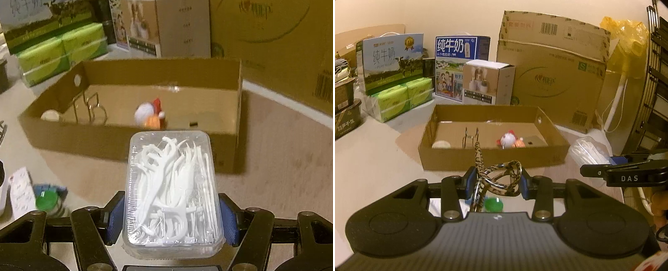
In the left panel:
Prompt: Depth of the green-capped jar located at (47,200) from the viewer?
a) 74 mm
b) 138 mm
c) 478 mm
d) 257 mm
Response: d) 257 mm

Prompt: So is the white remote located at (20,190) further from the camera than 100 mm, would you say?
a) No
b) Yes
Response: b) Yes

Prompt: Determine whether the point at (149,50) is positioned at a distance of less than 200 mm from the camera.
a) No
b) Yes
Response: a) No

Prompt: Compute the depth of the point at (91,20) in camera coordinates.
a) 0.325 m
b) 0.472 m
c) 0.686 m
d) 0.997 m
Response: c) 0.686 m

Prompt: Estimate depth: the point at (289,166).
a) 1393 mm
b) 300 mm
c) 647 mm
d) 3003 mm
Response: b) 300 mm

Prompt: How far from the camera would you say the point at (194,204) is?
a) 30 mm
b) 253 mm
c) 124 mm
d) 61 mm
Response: c) 124 mm

